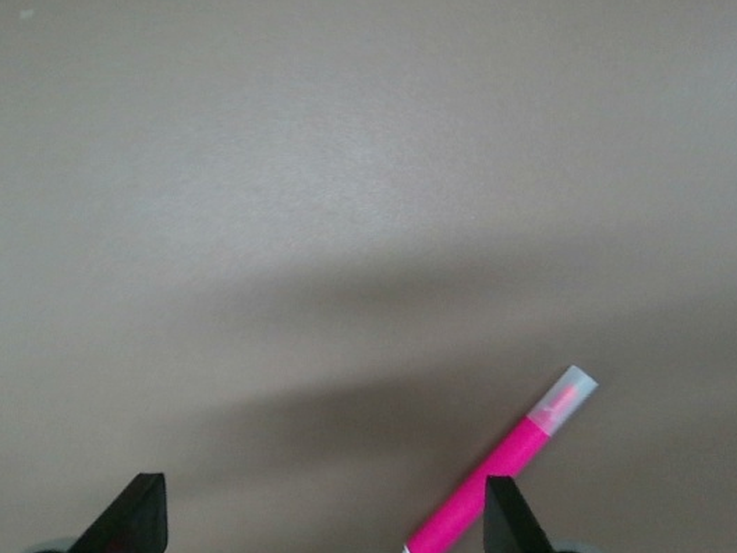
### Does the pink marker at x=432, y=541 appear on the left or right relative to the tool tip?
A: left
B: right
B

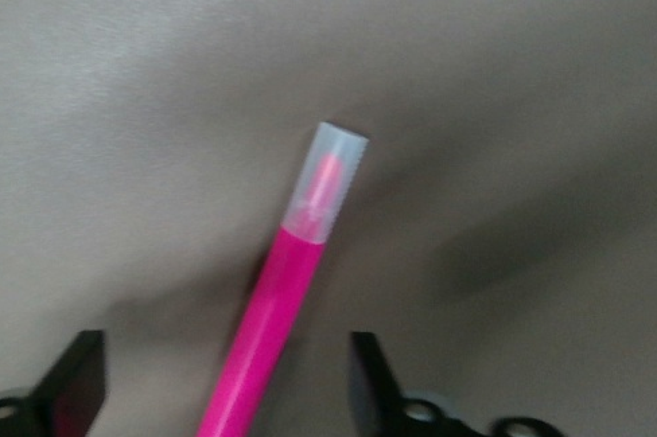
### Does the pink marker at x=338, y=148 appear on the left or right relative to the tool tip?
A: left
B: right
B

